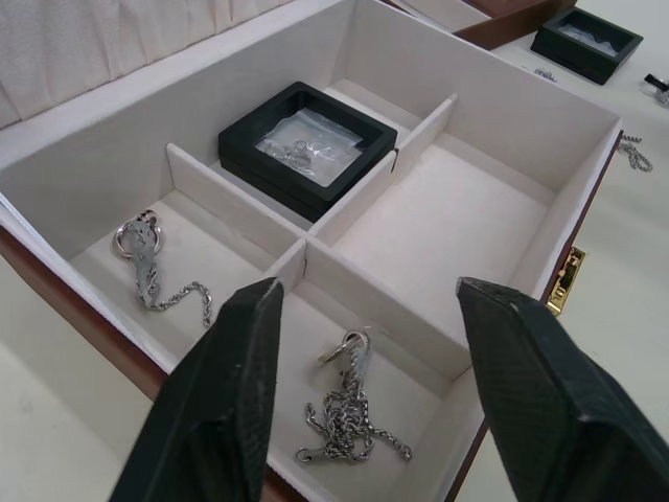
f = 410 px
Query: How far is the spot at pixel [112, 198] from me, looking through this camera? Roughly is fine. Spell it out.
Result: Seventeen centimetres.
Query: Check whether the distance from the camera to the spot at pixel [427, 240] is below 40 centimetres. Answer yes or no.
Result: Yes.
Query: How far would I have to move to get from the spot at pixel [114, 347] to the spot at pixel [291, 278] in a straight line? Roughly is fine. Spell it out.
Result: Seven centimetres.
Query: The spot at pixel [47, 59] or the spot at pixel [114, 347], which one's closer?
Result: The spot at pixel [114, 347].
Query: Work out how far the spot at pixel [291, 278] is from the camera's viewpoint. Roughly is fine. Spell it out.
Result: Sixteen centimetres.
Query: Not the pixel distance, the real one: how far is the spot at pixel [47, 59] from the spot at pixel [178, 390]? Roughly is fine. Spell it out.
Result: Fifteen centimetres.
Query: how far away is the spot at pixel [178, 390] from the camera in this shot
Roughly is fine. Spell it out.
Result: Six centimetres.
